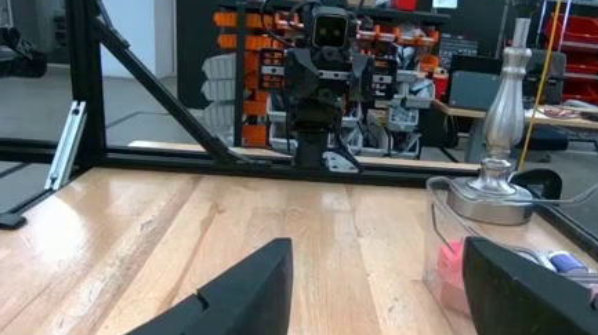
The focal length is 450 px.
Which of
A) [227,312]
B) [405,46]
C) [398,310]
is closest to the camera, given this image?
[227,312]

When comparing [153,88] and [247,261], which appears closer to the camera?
[247,261]

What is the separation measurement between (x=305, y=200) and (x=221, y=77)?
2.27m

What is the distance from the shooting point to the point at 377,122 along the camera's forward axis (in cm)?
242.3

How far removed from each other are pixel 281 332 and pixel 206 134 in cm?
68.2

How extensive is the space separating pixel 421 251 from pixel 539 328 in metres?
0.48

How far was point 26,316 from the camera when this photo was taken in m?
0.38

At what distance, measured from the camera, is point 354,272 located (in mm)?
477

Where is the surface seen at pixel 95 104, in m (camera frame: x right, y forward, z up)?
(-0.317, 0.727, 0.099)

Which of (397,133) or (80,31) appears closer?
(80,31)

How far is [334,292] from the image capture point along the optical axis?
0.44m

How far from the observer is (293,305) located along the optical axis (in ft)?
1.36

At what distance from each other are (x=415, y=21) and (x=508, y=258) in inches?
91.94

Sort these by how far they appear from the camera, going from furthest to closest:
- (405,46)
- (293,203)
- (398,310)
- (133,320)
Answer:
(405,46)
(293,203)
(398,310)
(133,320)

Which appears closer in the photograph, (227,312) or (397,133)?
(227,312)

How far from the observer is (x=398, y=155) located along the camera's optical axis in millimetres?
2380

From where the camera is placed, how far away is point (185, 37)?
11.591 ft

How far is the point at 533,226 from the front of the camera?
0.62 metres

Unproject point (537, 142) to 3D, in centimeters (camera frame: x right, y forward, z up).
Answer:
(173.5, 310.3, 18.0)

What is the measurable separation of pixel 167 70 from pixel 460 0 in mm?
3102

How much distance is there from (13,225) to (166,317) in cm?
55.4

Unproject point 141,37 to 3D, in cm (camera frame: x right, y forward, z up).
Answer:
(-162.6, 480.6, 134.9)

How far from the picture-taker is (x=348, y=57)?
0.58 meters
